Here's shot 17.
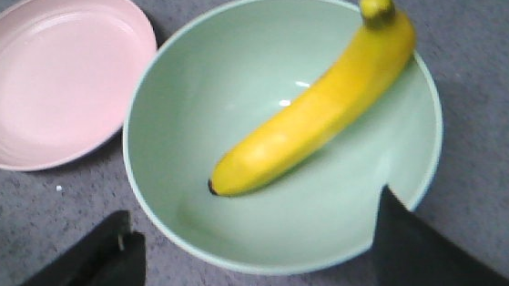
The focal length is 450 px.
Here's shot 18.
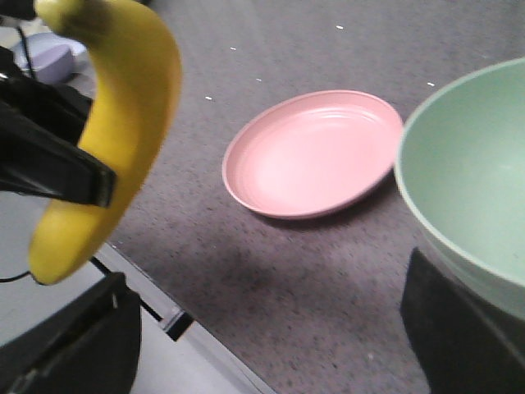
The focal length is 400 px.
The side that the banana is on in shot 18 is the left.
